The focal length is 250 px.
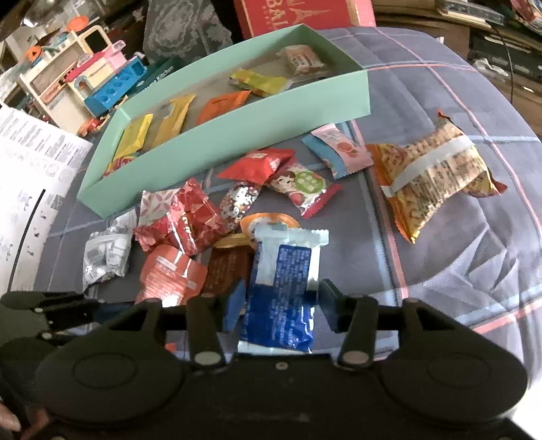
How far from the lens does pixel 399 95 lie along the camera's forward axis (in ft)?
0.833

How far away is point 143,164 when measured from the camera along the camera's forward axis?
0.246 m

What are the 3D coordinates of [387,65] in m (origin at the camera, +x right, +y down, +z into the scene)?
(0.156, -0.232, 0.294)

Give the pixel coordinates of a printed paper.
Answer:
[30,189]

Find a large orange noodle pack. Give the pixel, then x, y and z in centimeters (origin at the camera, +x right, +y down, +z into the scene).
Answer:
(434, 179), at (10.2, -2.9, 14.4)

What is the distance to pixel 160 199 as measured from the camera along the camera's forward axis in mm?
257

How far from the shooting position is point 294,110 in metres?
0.234

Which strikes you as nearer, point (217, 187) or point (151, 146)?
point (217, 187)

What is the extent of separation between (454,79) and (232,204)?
0.352 m

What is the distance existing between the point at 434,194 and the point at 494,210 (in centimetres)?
8.2

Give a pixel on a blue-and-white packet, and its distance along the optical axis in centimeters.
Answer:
(280, 280), 13.9 centimeters

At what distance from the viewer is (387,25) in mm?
476

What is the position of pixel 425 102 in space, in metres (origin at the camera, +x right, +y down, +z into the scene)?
(0.172, -0.145, 0.239)

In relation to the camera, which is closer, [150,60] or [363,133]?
[363,133]

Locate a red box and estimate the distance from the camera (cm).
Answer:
[298,13], 45.6 cm

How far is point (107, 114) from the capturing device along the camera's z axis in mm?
686

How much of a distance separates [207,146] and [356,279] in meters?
0.195

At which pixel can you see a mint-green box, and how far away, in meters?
[236, 125], 0.236 meters

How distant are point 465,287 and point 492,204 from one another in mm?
83

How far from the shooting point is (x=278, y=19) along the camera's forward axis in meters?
0.476

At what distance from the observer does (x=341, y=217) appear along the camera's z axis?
20.0 cm

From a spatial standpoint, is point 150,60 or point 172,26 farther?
point 150,60
